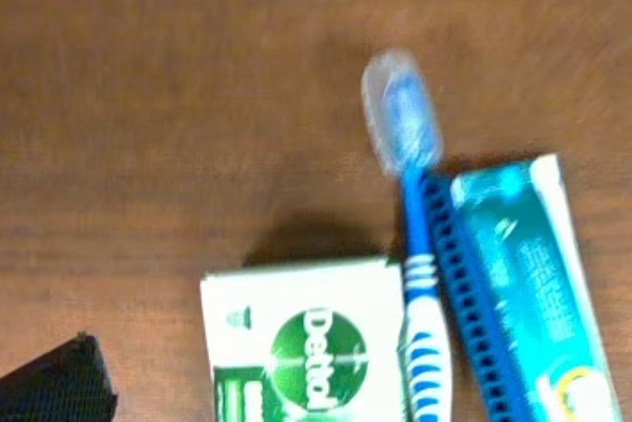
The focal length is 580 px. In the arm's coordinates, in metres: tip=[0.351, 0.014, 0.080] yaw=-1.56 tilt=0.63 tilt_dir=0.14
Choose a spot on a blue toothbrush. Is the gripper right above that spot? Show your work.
Blue toothbrush: at (399, 108)
Going straight down, the gripper lands at: (413, 319)
Gap right in the picture ≈ -0.004 m
Gap up in the picture ≈ 0.060 m
Picture right, in the arm's axes = (cos(yaw), sin(yaw)) = (cos(-1.56), sin(-1.56)) = (0.011, -1.000)
Picture up, in the arm's axes = (-sin(yaw), cos(yaw)) = (1.000, 0.011)
Move = gap right × picture right + gap up × picture up = -0.004 × (0.011, -1.000) + 0.060 × (1.000, 0.011) = (0.060, 0.005) m
Goal = tip + move = (0.351, 0.014) + (0.060, 0.005) = (0.411, 0.019) m
Length of the move = √(0.060² + 0.005²) = 0.060 m
Lined up (within 0.02 m)? 0.060 ≥ 0.02, so no
